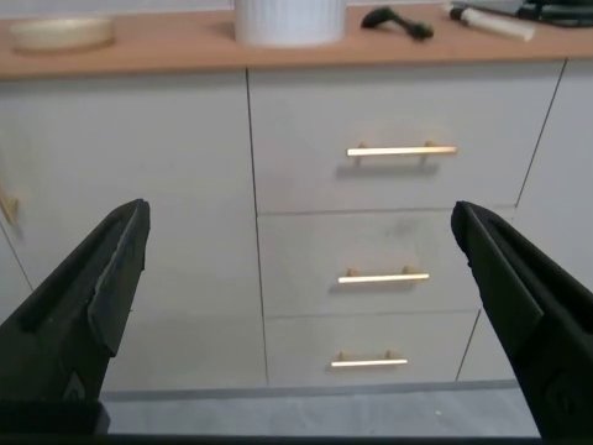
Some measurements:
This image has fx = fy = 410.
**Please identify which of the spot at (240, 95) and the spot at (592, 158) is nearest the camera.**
The spot at (240, 95).

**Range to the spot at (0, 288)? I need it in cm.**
67.1cm.

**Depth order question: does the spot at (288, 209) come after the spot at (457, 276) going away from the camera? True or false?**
False.

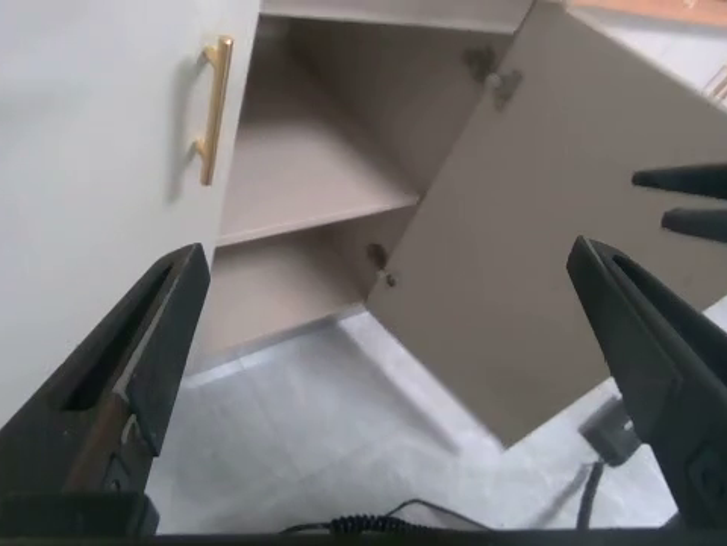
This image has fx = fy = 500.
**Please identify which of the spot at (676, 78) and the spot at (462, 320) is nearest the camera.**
The spot at (676, 78).

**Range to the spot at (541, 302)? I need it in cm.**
71.6cm.

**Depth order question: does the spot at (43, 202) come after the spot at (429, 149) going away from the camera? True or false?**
False.

